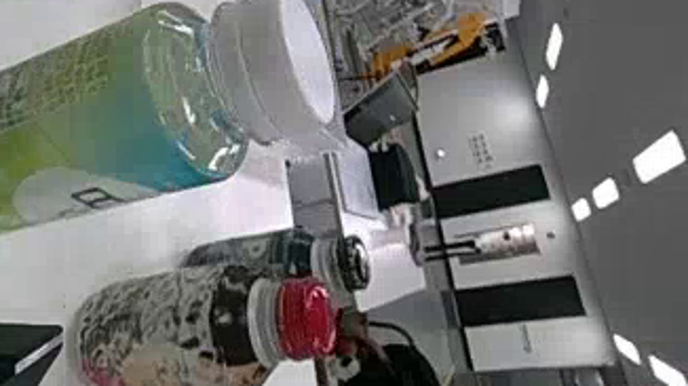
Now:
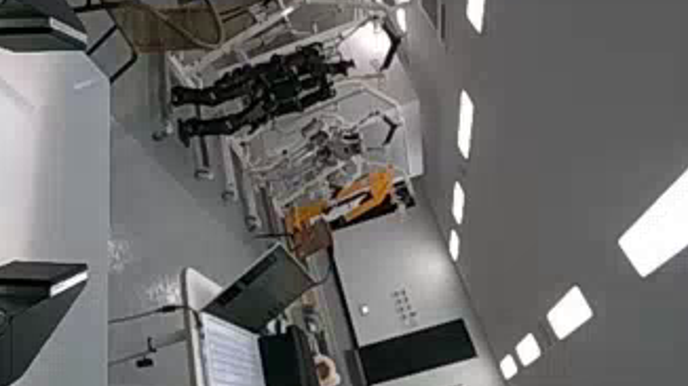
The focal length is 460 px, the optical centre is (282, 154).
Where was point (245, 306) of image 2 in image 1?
[362, 124]
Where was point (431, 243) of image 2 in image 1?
[517, 89]
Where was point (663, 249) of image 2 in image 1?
out of view
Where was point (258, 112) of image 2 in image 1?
out of view
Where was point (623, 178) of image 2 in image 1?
out of view
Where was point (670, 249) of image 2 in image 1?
out of view
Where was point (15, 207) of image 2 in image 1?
hidden
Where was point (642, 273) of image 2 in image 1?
out of view
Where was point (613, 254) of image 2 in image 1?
out of view
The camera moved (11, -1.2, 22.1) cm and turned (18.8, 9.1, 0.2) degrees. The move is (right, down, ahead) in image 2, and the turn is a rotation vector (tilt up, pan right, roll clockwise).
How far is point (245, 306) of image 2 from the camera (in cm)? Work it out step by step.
In image 1: (362, 124)
Lens distortion: small
With the camera's turn undone = (362, 124) rotated by (-18.8, -9.1, -0.2) degrees = (289, 277)
Disparity in x = 289 - 245 = 44 px
Pixels from centre = 289 - 282 = 7 px
Depth = (focal length * move right - pixels from centre * move ahead) / disparity = (460 * 11 - 7 * 22.1) / 44 = (5060 - 154.7) / 44 = 4905.3 / 44 = 111.5 cm
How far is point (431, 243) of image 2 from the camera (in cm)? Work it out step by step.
In image 1: (517, 89)
Lens distortion: small
With the camera's turn undone = (517, 89) rotated by (-18.8, -9.1, -0.2) degrees = (432, 240)
Disparity in y = 240 - 243 = -3 px, too small to triangulate
Depth by eye ≈ 735.1 cm
